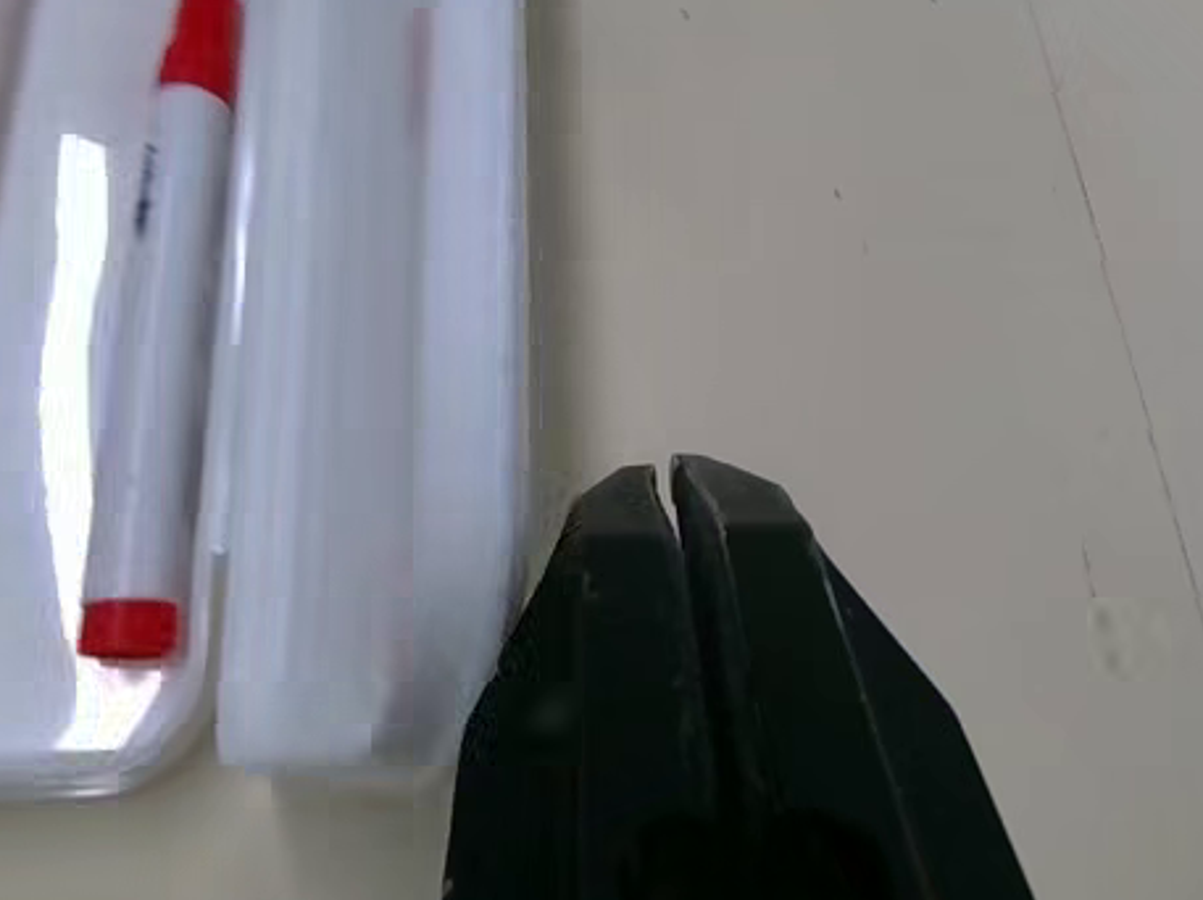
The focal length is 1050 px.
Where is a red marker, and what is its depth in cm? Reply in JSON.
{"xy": [151, 438], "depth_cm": 15.8}
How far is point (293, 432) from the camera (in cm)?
15.6
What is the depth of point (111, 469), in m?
0.159
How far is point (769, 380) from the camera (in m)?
0.201
